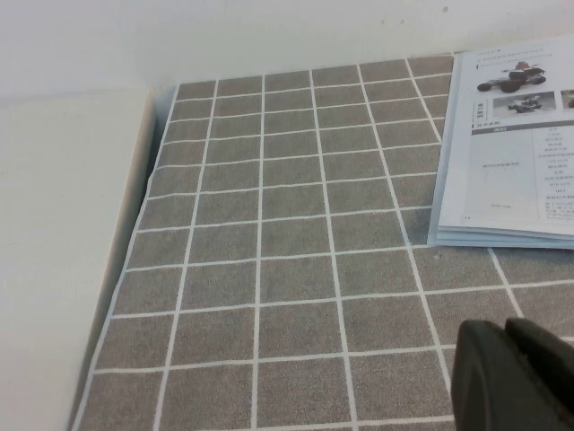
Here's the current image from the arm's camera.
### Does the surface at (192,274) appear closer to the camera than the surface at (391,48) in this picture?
yes

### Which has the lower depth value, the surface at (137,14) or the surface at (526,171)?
surface at (526,171)

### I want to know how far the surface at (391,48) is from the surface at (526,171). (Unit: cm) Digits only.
24.9

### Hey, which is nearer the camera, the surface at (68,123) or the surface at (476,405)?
surface at (476,405)

